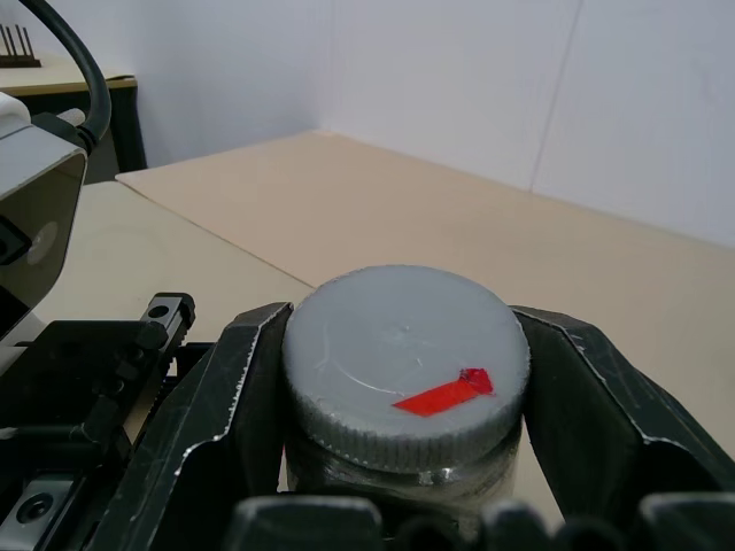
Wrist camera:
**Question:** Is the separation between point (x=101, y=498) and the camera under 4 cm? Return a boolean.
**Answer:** False

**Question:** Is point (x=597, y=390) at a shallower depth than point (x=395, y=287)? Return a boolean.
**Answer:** True

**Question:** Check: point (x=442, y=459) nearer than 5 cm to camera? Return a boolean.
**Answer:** False

